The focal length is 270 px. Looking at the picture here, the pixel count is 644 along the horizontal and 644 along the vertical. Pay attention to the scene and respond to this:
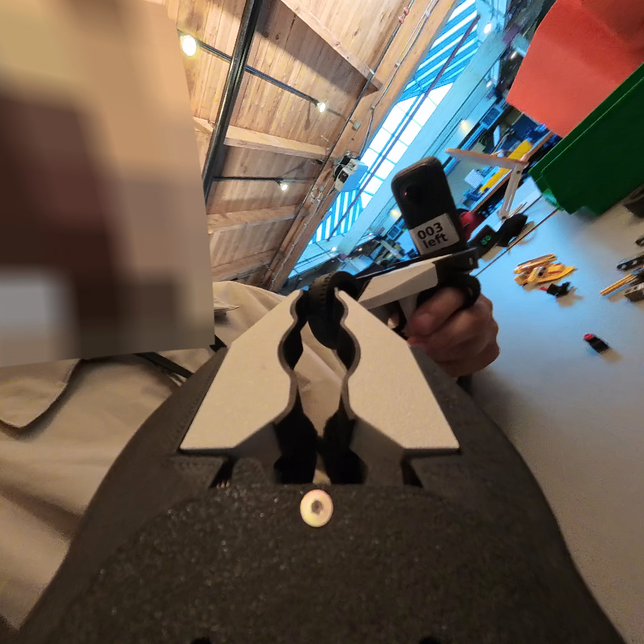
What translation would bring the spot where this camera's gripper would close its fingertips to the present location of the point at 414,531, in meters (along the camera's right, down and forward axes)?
(0.017, 0.051, -0.106)

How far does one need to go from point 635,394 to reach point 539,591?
0.615ft

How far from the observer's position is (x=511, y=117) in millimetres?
4792

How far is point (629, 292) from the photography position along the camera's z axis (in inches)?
8.25

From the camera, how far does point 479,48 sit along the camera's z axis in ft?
16.056

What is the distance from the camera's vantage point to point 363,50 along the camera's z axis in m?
3.730

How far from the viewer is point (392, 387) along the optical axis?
0.079 metres

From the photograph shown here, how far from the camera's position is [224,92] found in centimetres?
239.8

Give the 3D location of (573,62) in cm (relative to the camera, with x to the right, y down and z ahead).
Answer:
(46.2, -47.7, 49.7)

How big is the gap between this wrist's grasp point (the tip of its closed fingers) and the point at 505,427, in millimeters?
186

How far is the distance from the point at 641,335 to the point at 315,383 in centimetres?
29.0

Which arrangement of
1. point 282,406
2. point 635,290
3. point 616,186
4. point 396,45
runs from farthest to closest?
point 396,45, point 616,186, point 635,290, point 282,406

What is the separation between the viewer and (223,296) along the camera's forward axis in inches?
16.75

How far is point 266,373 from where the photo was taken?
8.3 cm

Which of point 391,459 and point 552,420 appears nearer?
point 391,459

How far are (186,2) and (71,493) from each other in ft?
10.598

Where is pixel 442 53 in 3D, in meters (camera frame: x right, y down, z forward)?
(2.174, -4.861, 4.885)

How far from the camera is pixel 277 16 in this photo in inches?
101.90

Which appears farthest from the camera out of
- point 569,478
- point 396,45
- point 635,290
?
point 396,45

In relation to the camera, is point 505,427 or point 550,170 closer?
point 505,427

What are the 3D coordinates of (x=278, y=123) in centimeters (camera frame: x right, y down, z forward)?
(-58.2, -266.0, 362.3)

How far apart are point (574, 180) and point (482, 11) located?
7.006 m

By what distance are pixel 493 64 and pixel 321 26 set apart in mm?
4204

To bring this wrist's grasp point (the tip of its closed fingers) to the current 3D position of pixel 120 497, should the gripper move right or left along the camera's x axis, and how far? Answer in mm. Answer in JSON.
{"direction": "left", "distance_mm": 40}

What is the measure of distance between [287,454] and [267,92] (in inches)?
159.55

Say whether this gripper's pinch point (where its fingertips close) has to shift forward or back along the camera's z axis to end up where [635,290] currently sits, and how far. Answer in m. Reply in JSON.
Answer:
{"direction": "forward", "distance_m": 0.054}
